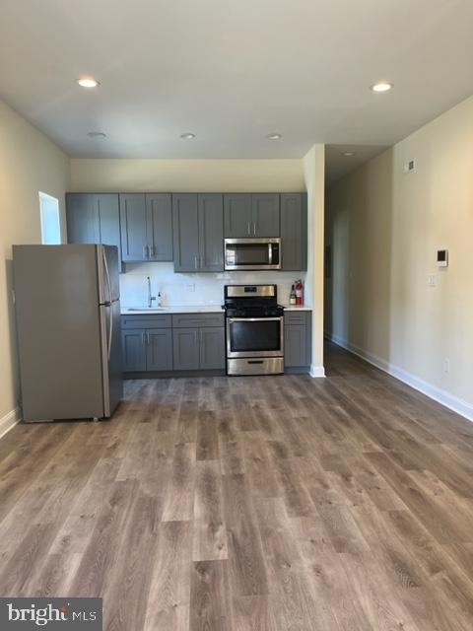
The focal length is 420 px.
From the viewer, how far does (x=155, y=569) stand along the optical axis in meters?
1.87

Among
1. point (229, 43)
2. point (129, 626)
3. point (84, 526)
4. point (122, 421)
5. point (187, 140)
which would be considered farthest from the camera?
point (187, 140)

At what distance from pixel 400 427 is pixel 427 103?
280cm

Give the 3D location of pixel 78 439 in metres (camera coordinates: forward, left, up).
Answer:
(3.38, 1.27, -0.99)

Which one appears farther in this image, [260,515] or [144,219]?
[144,219]

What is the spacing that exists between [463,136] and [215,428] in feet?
10.9

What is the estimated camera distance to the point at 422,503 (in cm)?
237

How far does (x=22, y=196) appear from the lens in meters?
3.88

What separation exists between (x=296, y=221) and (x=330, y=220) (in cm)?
238

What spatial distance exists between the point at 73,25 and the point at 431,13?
2035 millimetres

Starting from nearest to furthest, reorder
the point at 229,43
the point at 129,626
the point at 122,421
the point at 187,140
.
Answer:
the point at 129,626 < the point at 229,43 < the point at 122,421 < the point at 187,140

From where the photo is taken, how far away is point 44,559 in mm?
1939

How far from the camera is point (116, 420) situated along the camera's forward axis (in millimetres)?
3795

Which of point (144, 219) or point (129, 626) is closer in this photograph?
point (129, 626)

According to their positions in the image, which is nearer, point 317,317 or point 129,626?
point 129,626

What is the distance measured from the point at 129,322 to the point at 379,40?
12.1ft

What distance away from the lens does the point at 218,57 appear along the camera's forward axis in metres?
2.81

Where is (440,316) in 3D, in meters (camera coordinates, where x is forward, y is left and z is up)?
(4.10, -1.99, -0.01)

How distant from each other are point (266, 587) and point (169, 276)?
4.31m

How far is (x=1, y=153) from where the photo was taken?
3.50 metres

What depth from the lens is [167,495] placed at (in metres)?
2.49

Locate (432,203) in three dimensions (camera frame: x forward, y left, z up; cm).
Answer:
(422, -196, 112)

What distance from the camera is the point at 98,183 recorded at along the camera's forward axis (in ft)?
17.8
